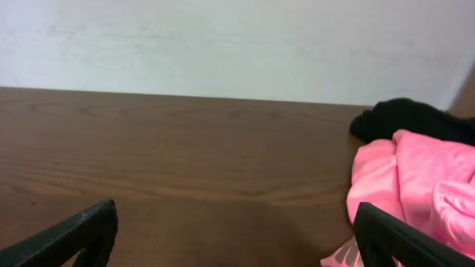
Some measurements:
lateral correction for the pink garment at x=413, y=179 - right by 214 millimetres
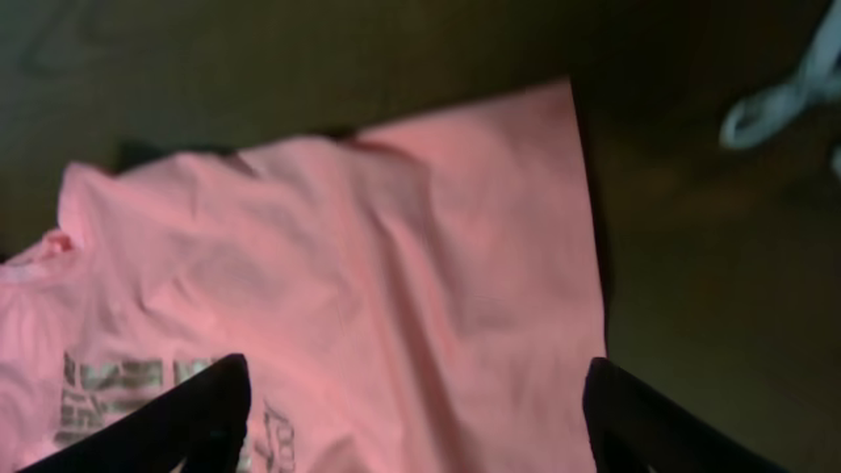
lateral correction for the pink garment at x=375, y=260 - left by 26 millimetres
